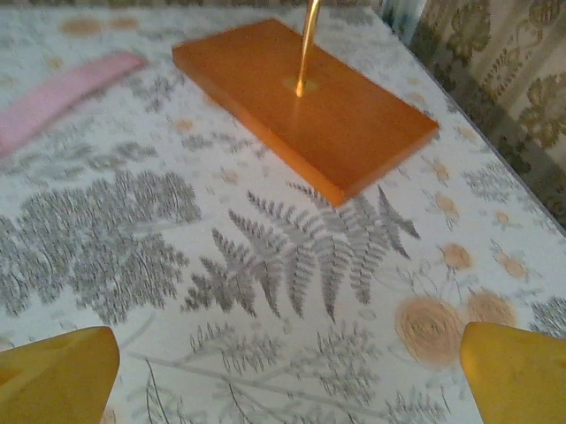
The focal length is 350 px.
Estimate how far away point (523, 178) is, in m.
0.346
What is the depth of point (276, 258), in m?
0.210
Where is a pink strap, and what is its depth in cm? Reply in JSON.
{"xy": [62, 98], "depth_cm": 26.1}
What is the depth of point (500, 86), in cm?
35.8
